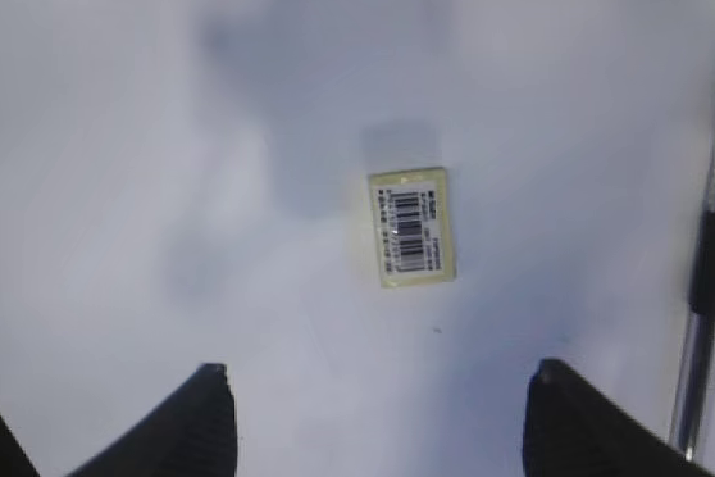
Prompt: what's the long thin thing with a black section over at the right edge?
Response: looks like a pen

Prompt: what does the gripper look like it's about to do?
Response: it seems to be lining up to pick up the small block with a barcode label.

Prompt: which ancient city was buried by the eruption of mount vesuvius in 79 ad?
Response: pompeii

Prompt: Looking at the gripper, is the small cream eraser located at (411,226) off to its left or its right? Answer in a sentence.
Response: Pretty sure it's right.

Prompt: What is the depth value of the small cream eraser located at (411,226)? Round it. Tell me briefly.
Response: About 19 centimeters.

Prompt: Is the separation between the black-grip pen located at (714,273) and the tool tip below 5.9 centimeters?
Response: no

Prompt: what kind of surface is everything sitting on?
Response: a plain, whitish flat surface

